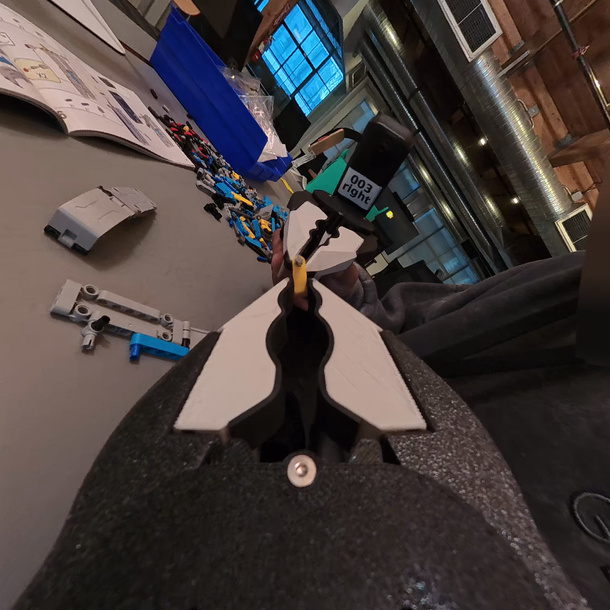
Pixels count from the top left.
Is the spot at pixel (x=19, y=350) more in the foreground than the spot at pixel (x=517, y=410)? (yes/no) yes
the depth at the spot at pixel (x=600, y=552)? 14 cm
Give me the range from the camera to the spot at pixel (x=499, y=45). 297 cm
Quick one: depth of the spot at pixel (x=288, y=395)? 23 cm
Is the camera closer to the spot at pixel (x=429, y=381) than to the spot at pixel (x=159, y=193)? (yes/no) yes
